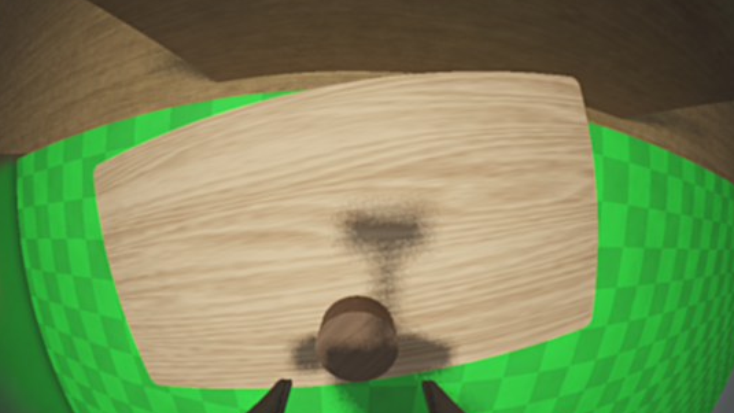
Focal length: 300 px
(1) The cylinder seen at x=357, y=339 within 3 inches of the fingers' ends?
Solution: Yes
(2) What's the fingertip-to-target distance if the target is pixel x=80, y=177? Reply in plain English.
Solution: Around 13.5 inches to pixel x=80, y=177.
(3) Along the gripper's axis, how far is pixel x=65, y=144 ahead of the jaws? Reply in plain English.
Solution: Estimated 4.0 inches.
